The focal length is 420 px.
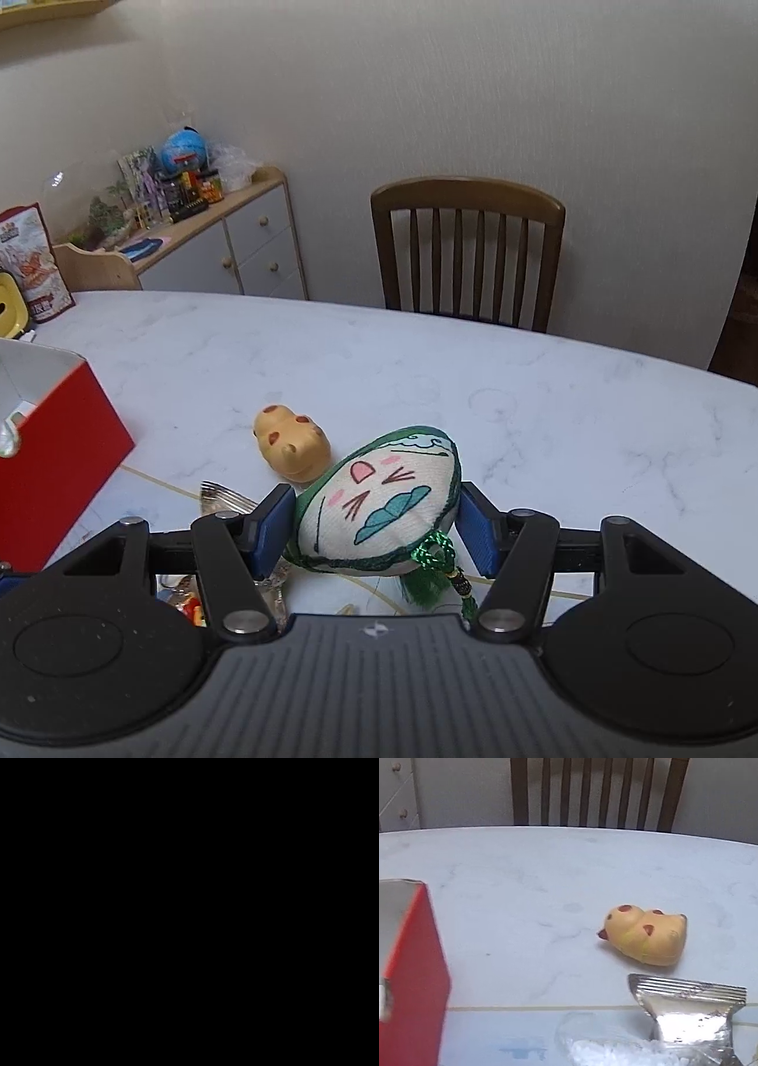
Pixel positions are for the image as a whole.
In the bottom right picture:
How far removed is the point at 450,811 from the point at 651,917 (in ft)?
3.21

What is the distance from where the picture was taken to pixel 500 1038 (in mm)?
307

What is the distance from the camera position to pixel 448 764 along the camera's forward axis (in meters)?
1.09

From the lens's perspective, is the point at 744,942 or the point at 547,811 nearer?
the point at 744,942

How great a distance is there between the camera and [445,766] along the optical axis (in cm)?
109.6

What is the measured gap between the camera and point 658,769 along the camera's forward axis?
103.2 centimetres

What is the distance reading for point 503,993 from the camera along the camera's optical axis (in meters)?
0.34

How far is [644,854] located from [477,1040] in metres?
0.31

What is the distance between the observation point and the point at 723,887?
0.47 meters

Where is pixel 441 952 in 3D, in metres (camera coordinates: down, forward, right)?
(0.029, 0.317, -0.099)

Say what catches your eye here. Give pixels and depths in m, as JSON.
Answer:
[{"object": "silver foil packet", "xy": [694, 1009], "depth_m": 0.277}, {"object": "desk", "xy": [535, 876], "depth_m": 0.467}]

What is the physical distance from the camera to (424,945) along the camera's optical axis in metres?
0.28

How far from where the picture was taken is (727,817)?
4.012 feet

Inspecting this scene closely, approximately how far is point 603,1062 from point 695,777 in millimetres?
1150

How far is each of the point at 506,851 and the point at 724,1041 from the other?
0.34 m

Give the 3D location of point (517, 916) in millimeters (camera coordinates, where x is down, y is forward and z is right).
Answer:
(3, 416, -51)

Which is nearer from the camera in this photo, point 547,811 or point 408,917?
point 408,917

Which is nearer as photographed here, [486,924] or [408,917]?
[408,917]
